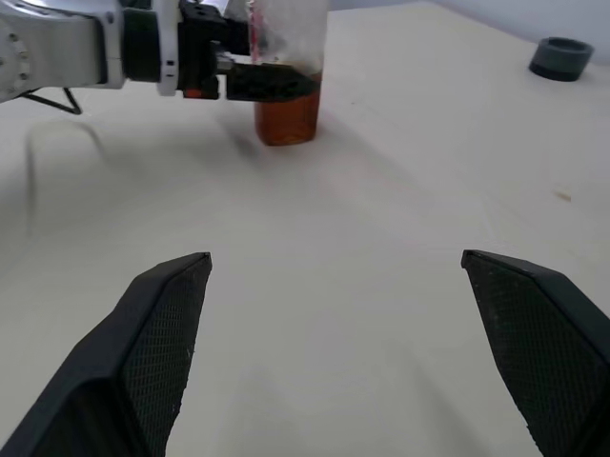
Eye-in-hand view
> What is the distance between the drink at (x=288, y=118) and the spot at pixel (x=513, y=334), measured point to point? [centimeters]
28.3 cm.
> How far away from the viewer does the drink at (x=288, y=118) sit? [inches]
13.0 in.
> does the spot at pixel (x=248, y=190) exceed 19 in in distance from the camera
No.
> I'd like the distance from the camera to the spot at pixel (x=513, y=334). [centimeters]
8.0 cm.
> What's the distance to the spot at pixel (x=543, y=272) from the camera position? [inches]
3.0 in.
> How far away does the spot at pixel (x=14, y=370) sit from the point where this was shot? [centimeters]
18.0 cm.
